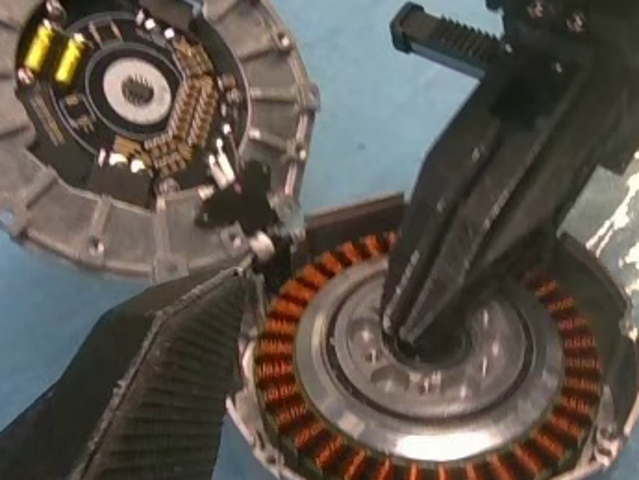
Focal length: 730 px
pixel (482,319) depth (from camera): 161 mm
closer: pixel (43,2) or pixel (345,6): pixel (43,2)
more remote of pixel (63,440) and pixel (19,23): pixel (19,23)
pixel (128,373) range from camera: 72 mm
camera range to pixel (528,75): 160 mm
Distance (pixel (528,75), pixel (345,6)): 210 mm
